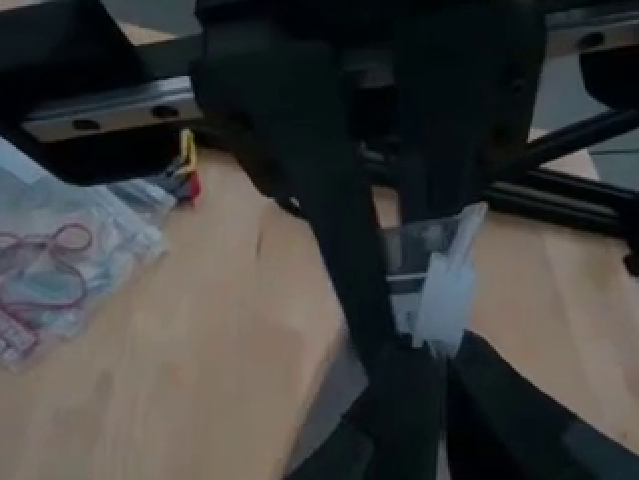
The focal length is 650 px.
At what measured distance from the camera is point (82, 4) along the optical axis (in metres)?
0.147

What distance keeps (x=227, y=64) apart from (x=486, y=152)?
0.058 m

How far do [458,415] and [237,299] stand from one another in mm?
439

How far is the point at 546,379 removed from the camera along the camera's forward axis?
54.1 cm

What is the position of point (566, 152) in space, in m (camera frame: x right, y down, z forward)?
(0.245, -0.087, 0.619)

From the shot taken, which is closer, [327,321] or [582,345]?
[327,321]

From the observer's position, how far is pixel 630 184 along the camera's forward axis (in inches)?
83.72

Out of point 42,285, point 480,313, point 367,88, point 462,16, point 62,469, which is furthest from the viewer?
point 480,313

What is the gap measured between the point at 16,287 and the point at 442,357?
17.17 inches

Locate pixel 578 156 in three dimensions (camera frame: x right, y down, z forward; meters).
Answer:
(0.333, -0.108, 0.799)

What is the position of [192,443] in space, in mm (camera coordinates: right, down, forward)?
(-82, 133, 429)

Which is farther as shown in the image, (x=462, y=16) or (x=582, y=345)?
(x=582, y=345)

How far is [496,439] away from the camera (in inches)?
2.79

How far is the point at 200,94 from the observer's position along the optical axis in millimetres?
135

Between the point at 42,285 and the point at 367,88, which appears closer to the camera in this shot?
the point at 367,88

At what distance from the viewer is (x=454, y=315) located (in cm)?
10.6

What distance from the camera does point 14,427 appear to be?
0.410 metres

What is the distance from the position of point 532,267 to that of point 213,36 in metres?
0.556

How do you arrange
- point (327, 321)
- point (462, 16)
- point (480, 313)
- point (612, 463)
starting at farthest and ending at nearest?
point (480, 313) → point (327, 321) → point (462, 16) → point (612, 463)

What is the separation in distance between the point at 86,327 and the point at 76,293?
2.8cm

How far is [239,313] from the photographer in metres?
0.510

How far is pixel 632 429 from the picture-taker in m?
0.525

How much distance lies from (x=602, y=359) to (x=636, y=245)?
0.629 ft
